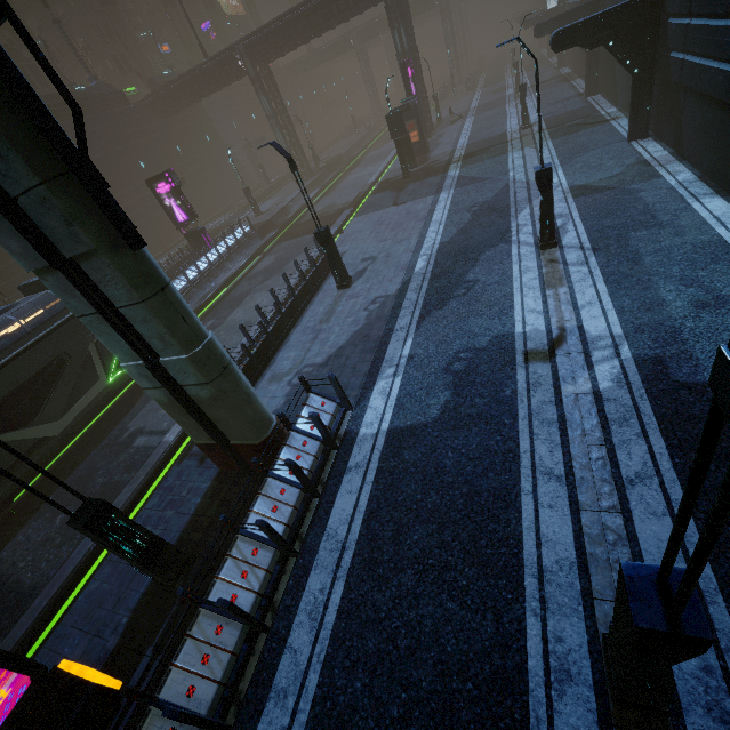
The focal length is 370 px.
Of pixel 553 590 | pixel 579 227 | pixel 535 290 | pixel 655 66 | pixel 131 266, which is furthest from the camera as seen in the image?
pixel 655 66

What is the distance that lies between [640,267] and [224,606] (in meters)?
11.9

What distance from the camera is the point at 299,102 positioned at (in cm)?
6529

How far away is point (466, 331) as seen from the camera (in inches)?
400

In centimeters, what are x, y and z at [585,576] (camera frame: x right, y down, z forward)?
(309, 296, 513)

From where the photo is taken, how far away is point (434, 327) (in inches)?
427

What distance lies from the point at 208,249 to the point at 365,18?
78.3m

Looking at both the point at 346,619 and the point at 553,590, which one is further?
the point at 346,619

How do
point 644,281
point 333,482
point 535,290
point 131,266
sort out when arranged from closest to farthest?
point 131,266
point 333,482
point 644,281
point 535,290

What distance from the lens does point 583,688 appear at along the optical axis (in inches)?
171

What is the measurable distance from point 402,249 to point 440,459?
11.2m

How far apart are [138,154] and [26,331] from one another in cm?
3195

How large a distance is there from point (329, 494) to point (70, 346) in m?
12.9

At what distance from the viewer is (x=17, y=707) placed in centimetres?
508

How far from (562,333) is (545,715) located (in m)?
7.16

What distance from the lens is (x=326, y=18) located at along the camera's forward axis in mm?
29451

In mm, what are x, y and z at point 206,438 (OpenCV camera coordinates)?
(-3591, 1654, 8272)

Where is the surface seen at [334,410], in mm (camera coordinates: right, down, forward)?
(-763, 1135, 9087)

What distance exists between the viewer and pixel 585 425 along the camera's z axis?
6.79 m

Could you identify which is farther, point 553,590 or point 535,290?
point 535,290

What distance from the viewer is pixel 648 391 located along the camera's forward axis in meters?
6.90

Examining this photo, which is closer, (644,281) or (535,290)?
(644,281)

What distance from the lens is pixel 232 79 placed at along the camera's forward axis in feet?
113
